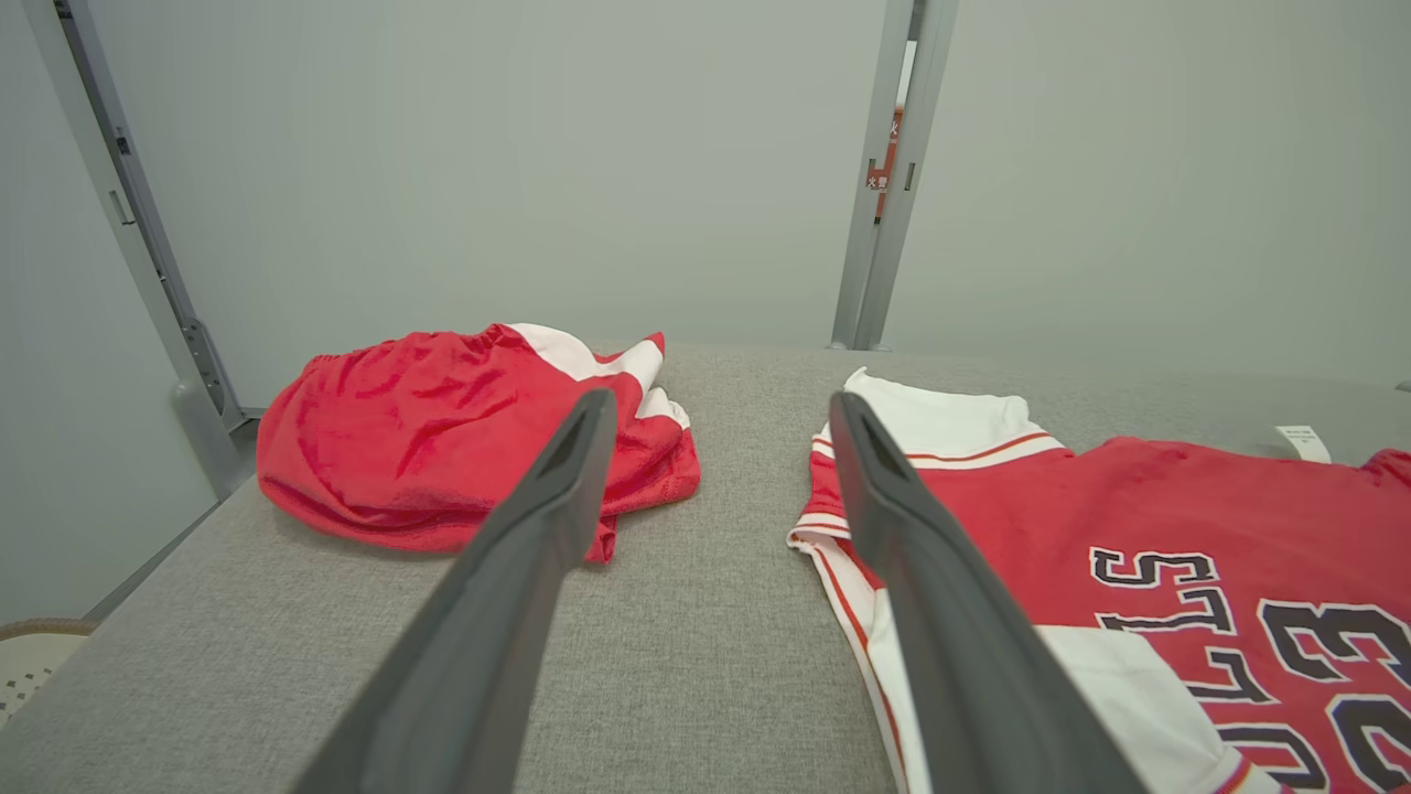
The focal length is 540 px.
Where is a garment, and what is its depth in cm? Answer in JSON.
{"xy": [409, 428], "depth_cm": 30.1}
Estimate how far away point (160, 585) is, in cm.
25.2
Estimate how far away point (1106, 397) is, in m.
0.43
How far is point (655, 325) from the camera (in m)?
0.79
